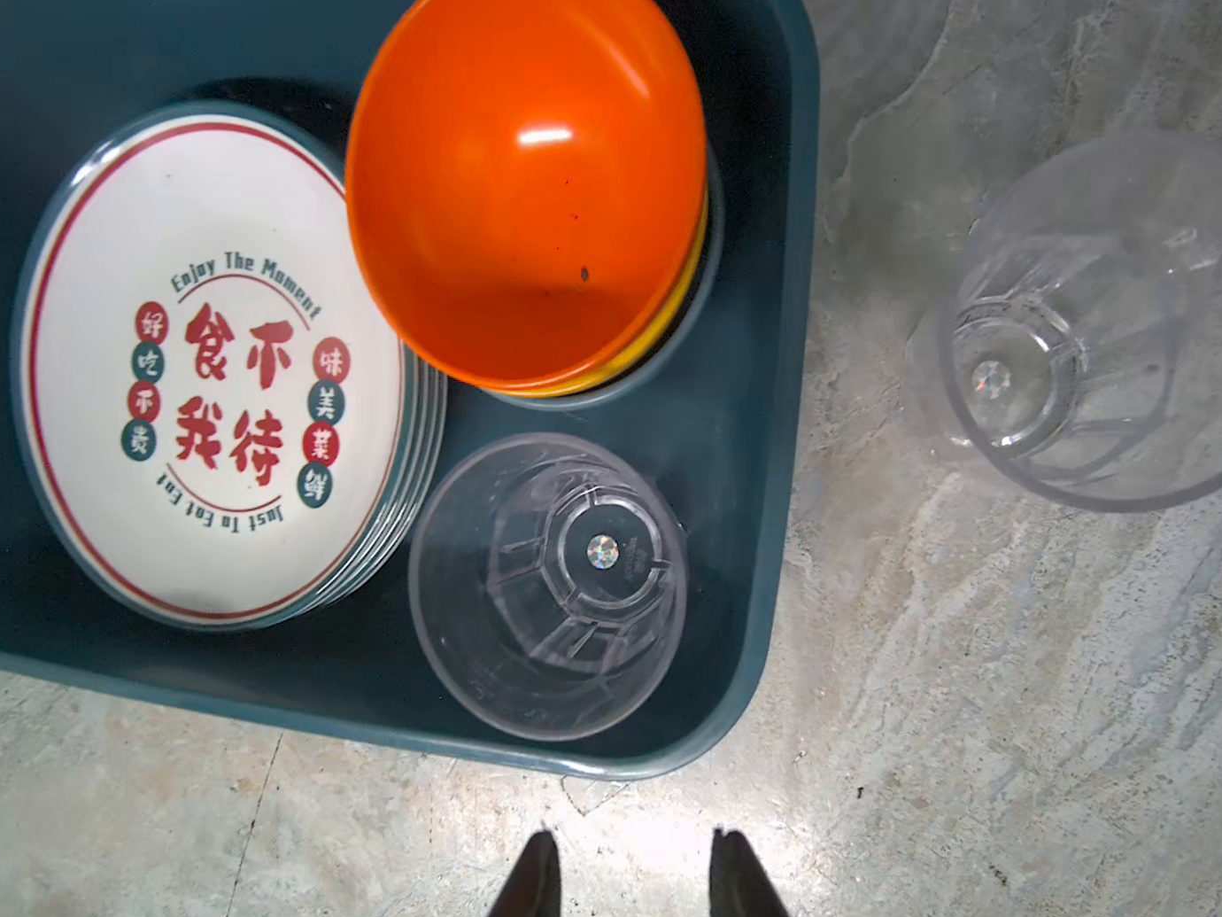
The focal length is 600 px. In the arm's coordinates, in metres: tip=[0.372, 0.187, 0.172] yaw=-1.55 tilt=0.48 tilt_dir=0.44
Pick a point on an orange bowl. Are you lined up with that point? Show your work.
Orange bowl: at (523, 170)
Spot straight below the gripper: (708, 634)
Gap right in the image ≈ -0.056 m
Gap up in the image ≈ 0.157 m
Image right, in the arm's axes = (cos(yaw), sin(yaw)) = (cos(-1.55), sin(-1.55)) = (0.021, -1.000)
Image up, in the arm's axes = (-sin(yaw), cos(yaw)) = (1.000, 0.021)
Move = gap right × image right + gap up × image up = -0.056 × (0.021, -1.000) + 0.157 × (1.000, 0.021) = (0.156, 0.059) m
Target = tip + move = (0.372, 0.187) + (0.156, 0.059) = (0.528, 0.246) m
Length of the move = √(0.156² + 0.059²) = 0.167 m
Lined up (within 0.02 m)? 0.167 ≥ 0.02, so no
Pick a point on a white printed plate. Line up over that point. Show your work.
White printed plate: at (216, 373)
Spot straight below the gripper: (708, 634)
Gap right in the image ≈ -0.212 m
Gap up in the image ≈ 0.107 m
Image right, in the arm's axes = (cos(yaw), sin(yaw)) = (cos(-1.55), sin(-1.55)) = (0.021, -1.000)
Image up, in the arm's axes = (-sin(yaw), cos(yaw)) = (1.000, 0.021)
Move = gap right × image right + gap up × image up = -0.212 × (0.021, -1.000) + 0.107 × (1.000, 0.021) = (0.103, 0.214) m
Target = tip + move = (0.372, 0.187) + (0.103, 0.214) = (0.475, 0.401) m
Length of the move = √(0.103² + 0.214²) = 0.237 m
Lined up to begin with (within 0.02 m)? 0.237 ≥ 0.02, so no
